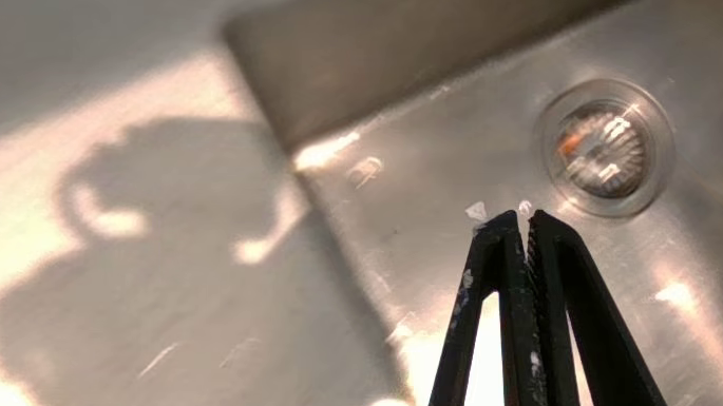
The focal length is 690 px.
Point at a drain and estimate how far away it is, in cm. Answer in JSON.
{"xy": [603, 123], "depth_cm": 54.3}
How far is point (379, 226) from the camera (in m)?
0.521
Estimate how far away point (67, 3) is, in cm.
28.9
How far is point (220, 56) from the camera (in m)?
0.302
